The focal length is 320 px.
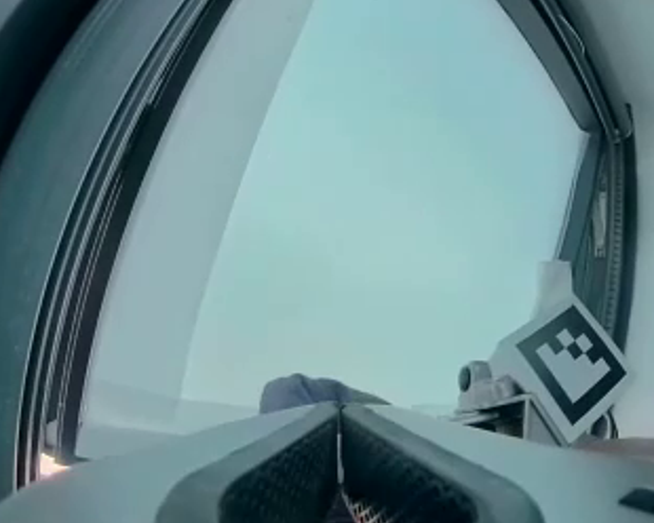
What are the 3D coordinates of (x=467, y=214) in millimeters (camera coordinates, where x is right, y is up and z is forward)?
(211, 71, 450)

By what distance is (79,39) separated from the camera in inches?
3.36

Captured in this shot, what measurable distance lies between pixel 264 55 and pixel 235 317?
10.32 inches

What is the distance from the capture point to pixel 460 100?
407mm

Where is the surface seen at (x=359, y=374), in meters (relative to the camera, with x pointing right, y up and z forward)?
(0.042, -0.148, 0.402)

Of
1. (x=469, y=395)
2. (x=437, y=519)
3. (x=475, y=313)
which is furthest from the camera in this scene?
(x=475, y=313)

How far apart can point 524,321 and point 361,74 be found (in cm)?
57.3

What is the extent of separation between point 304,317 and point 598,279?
0.64 meters

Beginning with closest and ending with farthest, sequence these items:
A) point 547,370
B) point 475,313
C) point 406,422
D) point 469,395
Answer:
point 406,422 < point 547,370 < point 469,395 < point 475,313

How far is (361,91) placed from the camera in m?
0.33

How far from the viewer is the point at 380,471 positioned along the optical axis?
3.28 inches

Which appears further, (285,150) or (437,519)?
(285,150)

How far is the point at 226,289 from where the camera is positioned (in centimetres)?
30.4

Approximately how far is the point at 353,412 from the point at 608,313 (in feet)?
2.35

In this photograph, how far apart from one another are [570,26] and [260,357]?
0.69m

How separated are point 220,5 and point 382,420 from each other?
28.9 centimetres

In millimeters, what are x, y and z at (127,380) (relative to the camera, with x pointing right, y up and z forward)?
(-188, -114, 266)

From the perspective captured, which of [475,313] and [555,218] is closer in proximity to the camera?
[475,313]

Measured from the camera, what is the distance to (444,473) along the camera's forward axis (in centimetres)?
6.4

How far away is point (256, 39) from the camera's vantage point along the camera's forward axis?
0.27 metres

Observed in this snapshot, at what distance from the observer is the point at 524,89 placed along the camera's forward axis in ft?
1.58

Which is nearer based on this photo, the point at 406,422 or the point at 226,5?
the point at 406,422

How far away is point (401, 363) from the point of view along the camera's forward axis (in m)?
0.44
